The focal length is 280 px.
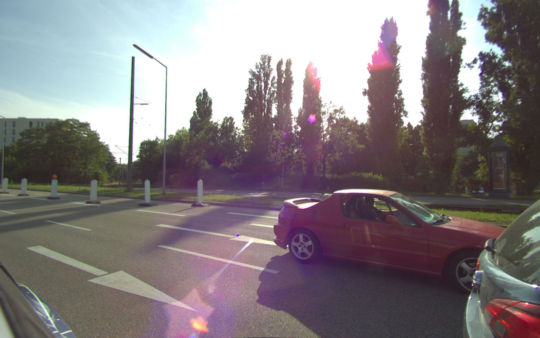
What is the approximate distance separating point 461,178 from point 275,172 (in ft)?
88.6

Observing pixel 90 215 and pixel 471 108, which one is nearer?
pixel 90 215

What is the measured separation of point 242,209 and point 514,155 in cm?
3116

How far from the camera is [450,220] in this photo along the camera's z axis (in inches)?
166

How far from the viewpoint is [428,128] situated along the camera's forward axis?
3766cm

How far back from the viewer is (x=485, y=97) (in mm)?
30879

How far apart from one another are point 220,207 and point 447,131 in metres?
34.9

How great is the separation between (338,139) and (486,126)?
18182 mm

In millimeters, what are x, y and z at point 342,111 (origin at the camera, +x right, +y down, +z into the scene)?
(9357, -6690, 33998)

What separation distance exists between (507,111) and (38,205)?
39.7 m

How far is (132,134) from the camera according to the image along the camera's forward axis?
880 inches

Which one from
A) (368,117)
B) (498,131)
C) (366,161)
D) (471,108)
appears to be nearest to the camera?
(471,108)

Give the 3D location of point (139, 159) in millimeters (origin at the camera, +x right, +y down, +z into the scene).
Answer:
(-31299, -2188, 69586)

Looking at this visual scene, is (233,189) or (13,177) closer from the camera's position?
(233,189)

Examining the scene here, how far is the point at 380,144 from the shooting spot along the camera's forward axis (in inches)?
1665

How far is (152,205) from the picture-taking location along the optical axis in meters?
14.7

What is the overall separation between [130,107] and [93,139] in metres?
39.8

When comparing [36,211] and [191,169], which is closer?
[36,211]

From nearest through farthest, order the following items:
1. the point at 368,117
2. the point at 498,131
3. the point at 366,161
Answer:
the point at 498,131 < the point at 368,117 < the point at 366,161

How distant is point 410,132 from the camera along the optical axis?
6281cm

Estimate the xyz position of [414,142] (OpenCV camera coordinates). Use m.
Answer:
(33.02, -5.39, 62.25)

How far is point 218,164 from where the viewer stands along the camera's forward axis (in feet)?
157

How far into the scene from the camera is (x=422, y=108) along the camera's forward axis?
40.9 metres
